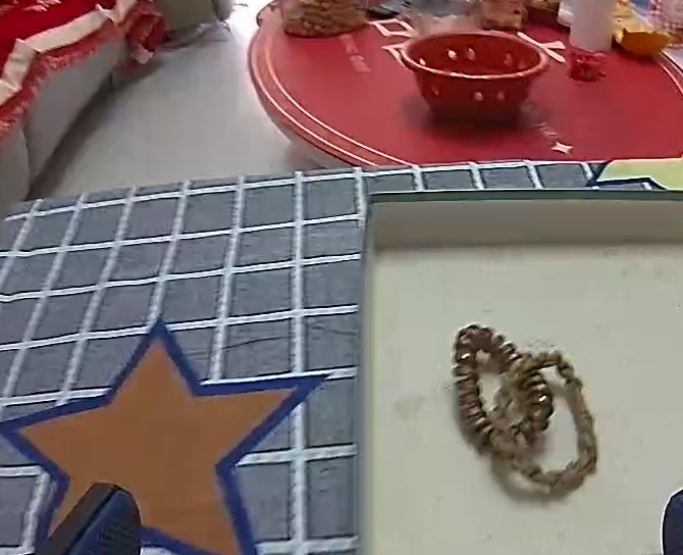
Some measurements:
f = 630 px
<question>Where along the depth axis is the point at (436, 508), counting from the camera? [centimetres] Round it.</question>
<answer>The depth is 23 cm.</answer>
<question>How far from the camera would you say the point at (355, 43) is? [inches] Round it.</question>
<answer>39 in from the camera.</answer>
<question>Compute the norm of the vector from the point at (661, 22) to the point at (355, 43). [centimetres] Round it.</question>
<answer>Roughly 181 cm in a straight line.</answer>
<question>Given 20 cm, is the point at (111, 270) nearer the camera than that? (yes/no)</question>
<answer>no</answer>
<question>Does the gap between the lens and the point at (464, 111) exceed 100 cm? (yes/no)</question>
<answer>no</answer>
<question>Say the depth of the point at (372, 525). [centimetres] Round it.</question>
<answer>Close to 22 cm.</answer>
